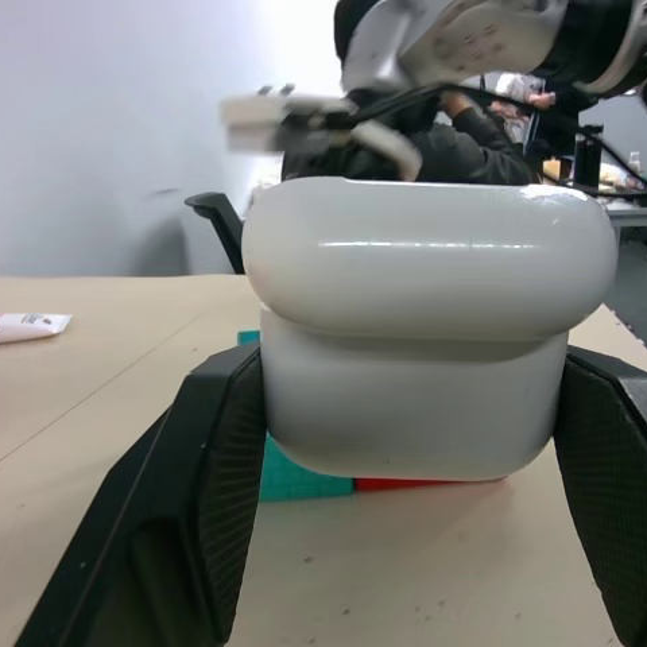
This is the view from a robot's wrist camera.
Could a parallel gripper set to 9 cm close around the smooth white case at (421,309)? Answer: yes
